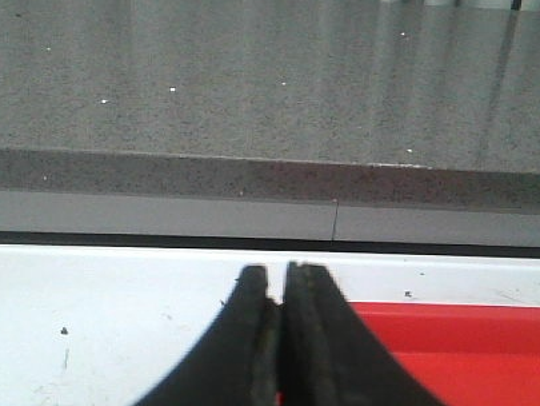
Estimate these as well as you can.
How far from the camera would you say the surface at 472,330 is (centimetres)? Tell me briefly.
It's roughly 50.1 cm from the lens.
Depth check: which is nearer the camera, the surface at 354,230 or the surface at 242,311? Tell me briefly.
The surface at 242,311 sits closer.
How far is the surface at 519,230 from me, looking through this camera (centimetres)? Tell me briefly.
Maybe 62.1 cm.
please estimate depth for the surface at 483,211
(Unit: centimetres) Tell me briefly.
Looks like 60.6 cm.
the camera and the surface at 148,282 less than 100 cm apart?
Yes
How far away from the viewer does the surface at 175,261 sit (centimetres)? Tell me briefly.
I'd say 59.4 cm.
